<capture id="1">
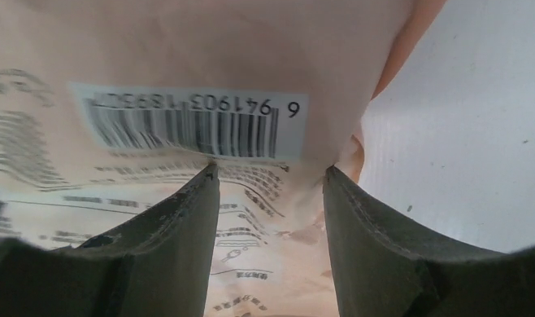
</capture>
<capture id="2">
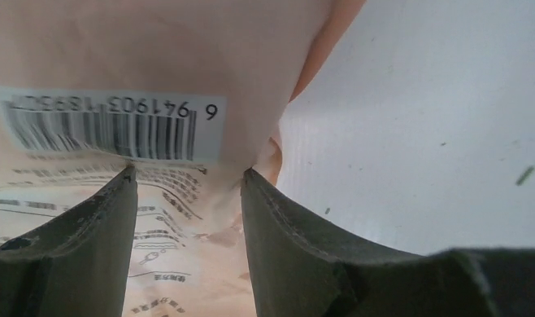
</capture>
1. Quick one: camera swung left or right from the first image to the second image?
right
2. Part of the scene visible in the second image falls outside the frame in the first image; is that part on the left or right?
right
